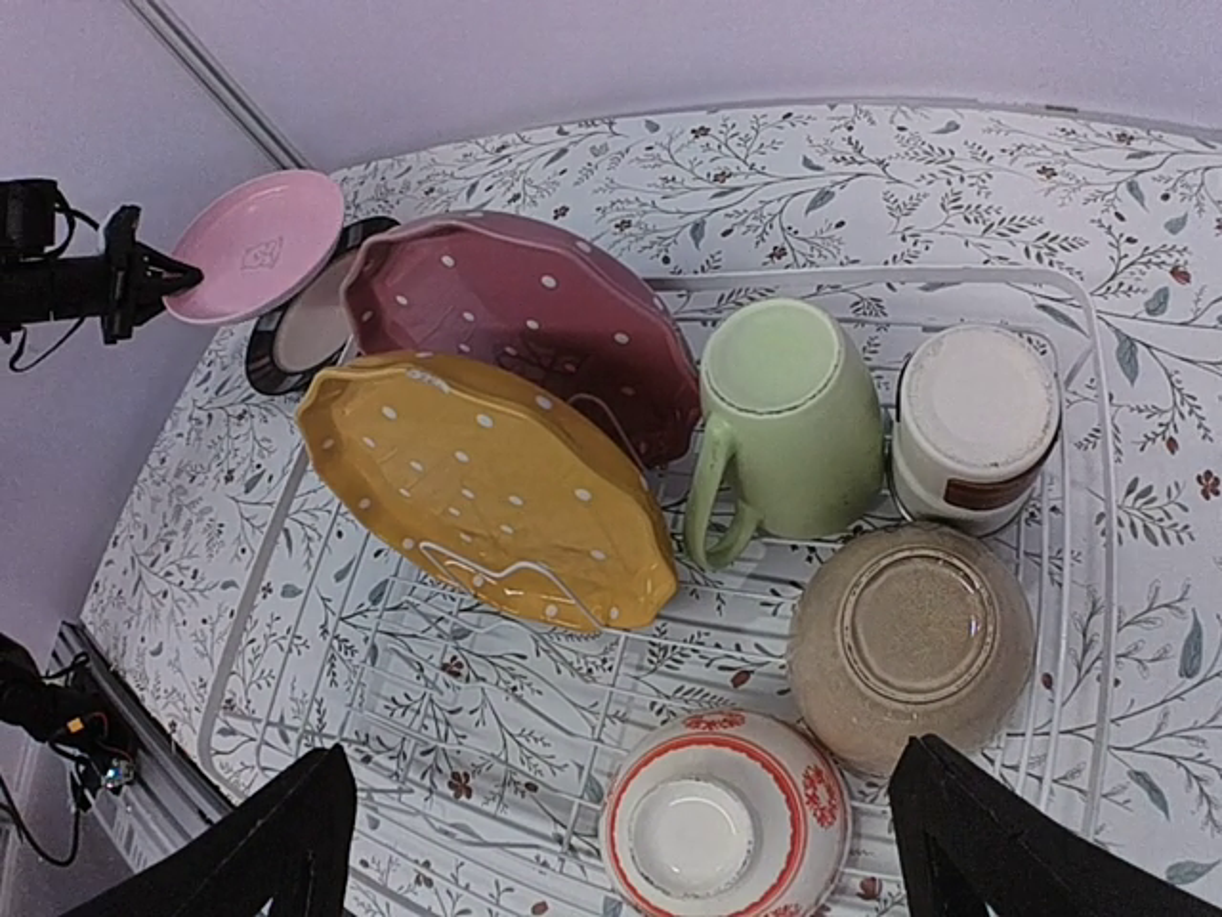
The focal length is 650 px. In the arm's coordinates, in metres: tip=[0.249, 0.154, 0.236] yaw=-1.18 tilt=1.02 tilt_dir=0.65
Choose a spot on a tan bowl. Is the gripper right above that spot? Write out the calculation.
Tan bowl: at (913, 635)
Where the gripper would land: (782, 783)
Error right in the picture ≈ 0.056 m
Error up in the picture ≈ 0.047 m
Picture right, in the arm's axes = (cos(yaw), sin(yaw)) = (cos(-1.18), sin(-1.18)) = (0.381, -0.925)
Picture up, in the arm's axes = (-sin(yaw), cos(yaw)) = (0.925, 0.381)
Move = error right × picture right + error up × picture up = 0.056 × (0.381, -0.925) + 0.047 × (0.925, 0.381) = (0.065, -0.034) m
New position = tip + move = (0.249, 0.154) + (0.065, -0.034) = (0.314, 0.120) m
Distance to move = √(0.065² + (-0.034)²) = 0.073 m
Lined up (within 0.02 m)? 0.073 ≥ 0.02, so no
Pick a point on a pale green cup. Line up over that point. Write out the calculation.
Pale green cup: at (787, 386)
Where the gripper would land: (782, 783)
Error right in the picture ≈ 0.028 m
Error up in the picture ≈ 0.136 m
Picture right, in the arm's axes = (cos(yaw), sin(yaw)) = (cos(-1.18), sin(-1.18)) = (0.381, -0.925)
Picture up, in the arm's axes = (-sin(yaw), cos(yaw)) = (0.925, 0.381)
Move = error right × picture right + error up × picture up = 0.028 × (0.381, -0.925) + 0.136 × (0.925, 0.381) = (0.136, 0.026) m
New position = tip + move = (0.249, 0.154) + (0.136, 0.026) = (0.385, 0.180) m
Distance to move = √(0.136² + 0.026²) = 0.138 m
Lined up to begin with (within 0.02 m)? 0.138 ≥ 0.02, so no
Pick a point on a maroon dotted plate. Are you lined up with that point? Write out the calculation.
Maroon dotted plate: at (506, 291)
Where the gripper would land: (782, 783)
Error right in the picture ≈ -0.084 m
Error up in the picture ≈ 0.210 m
Picture right, in the arm's axes = (cos(yaw), sin(yaw)) = (cos(-1.18), sin(-1.18)) = (0.381, -0.925)
Picture up, in the arm's axes = (-sin(yaw), cos(yaw)) = (0.925, 0.381)
Move = error right × picture right + error up × picture up = -0.084 × (0.381, -0.925) + 0.210 × (0.925, 0.381) = (0.162, 0.158) m
New position = tip + move = (0.249, 0.154) + (0.162, 0.158) = (0.411, 0.312) m
Distance to move = √(0.162² + 0.158²) = 0.226 m
Lined up (within 0.02 m)? 0.226 ≥ 0.02, so no
